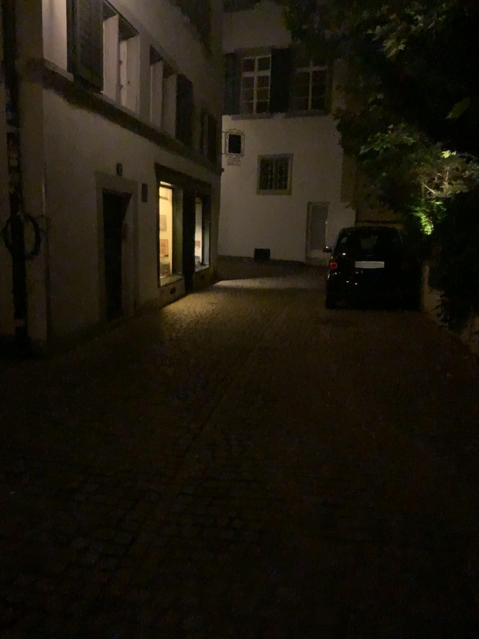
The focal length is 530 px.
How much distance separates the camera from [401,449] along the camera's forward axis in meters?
3.64

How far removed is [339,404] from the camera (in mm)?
4570

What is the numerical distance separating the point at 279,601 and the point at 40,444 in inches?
81.6

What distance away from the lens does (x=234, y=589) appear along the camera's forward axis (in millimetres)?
2236

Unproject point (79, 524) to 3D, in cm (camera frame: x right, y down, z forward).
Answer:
(-80, 107, 269)

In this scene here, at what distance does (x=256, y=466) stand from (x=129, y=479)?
80cm

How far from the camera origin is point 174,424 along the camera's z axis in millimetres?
4066

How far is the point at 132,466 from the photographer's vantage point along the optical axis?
3.34m

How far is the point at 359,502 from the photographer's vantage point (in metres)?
2.96

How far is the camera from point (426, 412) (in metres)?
4.37

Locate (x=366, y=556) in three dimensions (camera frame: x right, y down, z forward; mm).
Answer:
(594, 1130, 2467)

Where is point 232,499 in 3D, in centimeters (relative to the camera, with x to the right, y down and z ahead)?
(-4, 105, 299)

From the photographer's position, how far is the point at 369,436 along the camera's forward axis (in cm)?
386

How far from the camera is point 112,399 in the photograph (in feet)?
14.9
